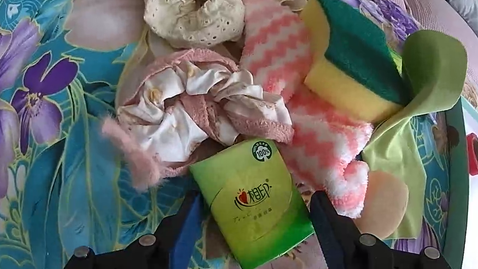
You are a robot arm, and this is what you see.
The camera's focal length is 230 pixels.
(1) Of the two sideways gaps around the yellow sponge, is the gap to the left border the larger one?
Solution: Yes.
(2) If paper is unrolled rightward across the image from beyond both, which of the flat rectangular tissue pack or the yellow sponge vanishes under it second?
Solution: The yellow sponge.
(3) Measuring in pixels up from the bottom edge of the photo, is the yellow sponge at a lesser height than the flat rectangular tissue pack?
Solution: No.
